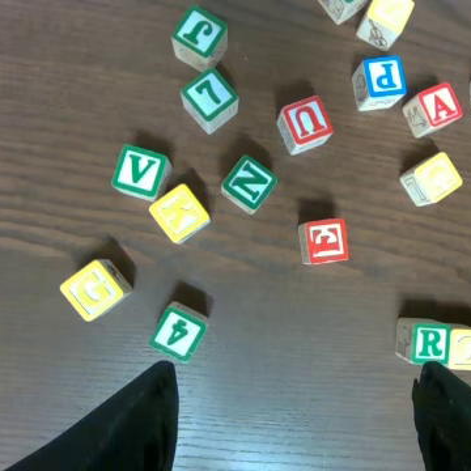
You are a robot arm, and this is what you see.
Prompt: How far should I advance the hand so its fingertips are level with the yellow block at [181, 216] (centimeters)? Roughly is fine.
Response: About 20cm.

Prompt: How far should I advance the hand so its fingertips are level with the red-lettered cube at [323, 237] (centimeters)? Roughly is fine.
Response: About 20cm.

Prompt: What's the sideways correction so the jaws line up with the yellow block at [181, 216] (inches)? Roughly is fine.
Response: Roughly 3in left for the yellow block at [181, 216].

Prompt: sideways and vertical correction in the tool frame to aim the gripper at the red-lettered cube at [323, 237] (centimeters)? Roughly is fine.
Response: Move 2cm right and 6cm down.

